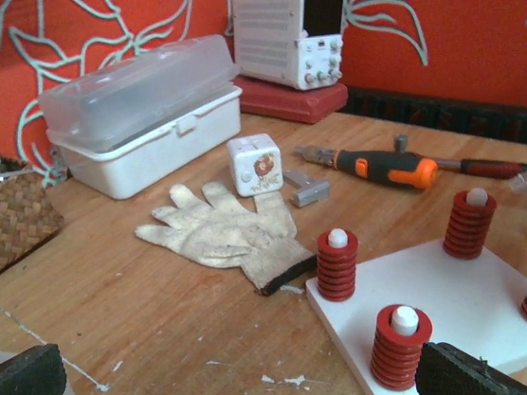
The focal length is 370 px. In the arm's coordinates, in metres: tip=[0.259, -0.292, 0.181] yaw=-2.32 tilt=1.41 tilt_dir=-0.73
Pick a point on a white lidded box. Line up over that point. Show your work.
White lidded box: pixel (151, 118)
Going straight down, the gripper lands: below the image
Offset right in the image ≈ -0.124 m
Offset up in the image ≈ 0.411 m
Image right, in the arm's axes = (cos(yaw), sin(yaw)) = (cos(-2.32), sin(-2.32)) = (-0.681, -0.732)
Image up, in the arm's axes = (-sin(yaw), cos(yaw)) = (0.732, -0.681)
Move = offset right * image right + offset up * image up = -0.124 * (-0.681, -0.732) + 0.411 * (0.732, -0.681) = (0.385, -0.189) m
Target = tip + move = (0.259, -0.292) + (0.385, -0.189) = (0.644, -0.481) m
Distance to move = sqrt(0.385^2 + (-0.189)^2) = 0.429 m
Lined up before the move (within 0.02 m)? 0.429 >= 0.02, so no
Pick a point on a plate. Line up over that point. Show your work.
Plate: pixel (458, 297)
Going straight down, the gripper lands: below the image
Offset right in the image ≈ 0.150 m
Offset up in the image ≈ 0.145 m
Image right, in the arm's axes = (cos(yaw), sin(yaw)) = (cos(-2.32), sin(-2.32)) = (-0.681, -0.732)
Image up, in the arm's axes = (-sin(yaw), cos(yaw)) = (0.732, -0.681)
Move = offset right * image right + offset up * image up = 0.150 * (-0.681, -0.732) + 0.145 * (0.732, -0.681) = (0.004, -0.209) m
Target = tip + move = (0.259, -0.292) + (0.004, -0.209) = (0.263, -0.501) m
Distance to move = sqrt(0.004^2 + (-0.209)^2) = 0.209 m
Lined up before the move (within 0.02 m)? 0.209 >= 0.02, so no
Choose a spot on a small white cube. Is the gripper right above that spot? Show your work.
Small white cube: pixel (254, 164)
Going straight down, the gripper lands: below the image
Offset right in the image ≈ 0.002 m
Offset up in the image ≈ 0.340 m
Image right, in the arm's axes = (cos(yaw), sin(yaw)) = (cos(-2.32), sin(-2.32)) = (-0.681, -0.732)
Image up, in the arm's axes = (-sin(yaw), cos(yaw)) = (0.732, -0.681)
Move = offset right * image right + offset up * image up = 0.002 * (-0.681, -0.732) + 0.340 * (0.732, -0.681) = (0.248, -0.233) m
Target = tip + move = (0.259, -0.292) + (0.248, -0.233) = (0.507, -0.525) m
Distance to move = sqrt(0.248^2 + (-0.233)^2) = 0.340 m
Lined up (within 0.02 m)? 0.340 >= 0.02, so no
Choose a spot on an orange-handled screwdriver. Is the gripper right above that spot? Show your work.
Orange-handled screwdriver: pixel (391, 168)
Going straight down, the gripper lands: below the image
Offset right in the image ≈ 0.157 m
Offset up in the image ≈ 0.329 m
Image right, in the arm's axes = (cos(yaw), sin(yaw)) = (cos(-2.32), sin(-2.32)) = (-0.681, -0.732)
Image up, in the arm's axes = (-sin(yaw), cos(yaw)) = (0.732, -0.681)
Move = offset right * image right + offset up * image up = 0.157 * (-0.681, -0.732) + 0.329 * (0.732, -0.681) = (0.134, -0.339) m
Target = tip + move = (0.259, -0.292) + (0.134, -0.339) = (0.393, -0.631) m
Distance to move = sqrt(0.134^2 + (-0.339)^2) = 0.365 m
Lined up (within 0.02 m)? 0.365 >= 0.02, so no
